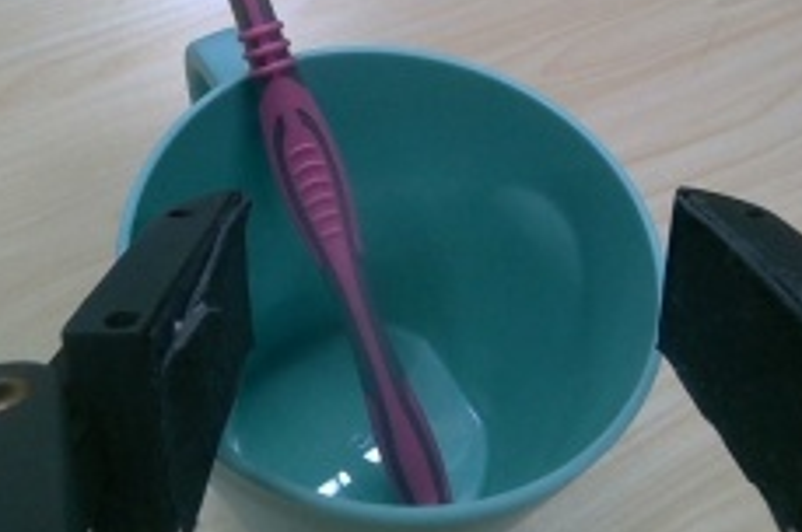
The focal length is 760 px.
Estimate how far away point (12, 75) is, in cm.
26.4
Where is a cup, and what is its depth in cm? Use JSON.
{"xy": [520, 197], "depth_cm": 15.8}
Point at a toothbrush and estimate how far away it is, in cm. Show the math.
Pixel: (320, 148)
Opposite edges: (267, 147), (326, 126)
Size in the image = √((326 − 267)² + (147 − 126)²) = 63 px
Actual size ≈ 1.2 cm
Distance = focal length × actual size / size in the image = 760 × 1.2 / 63 = 14.5 cm
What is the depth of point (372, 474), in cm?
19.5
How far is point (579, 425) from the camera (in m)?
0.130
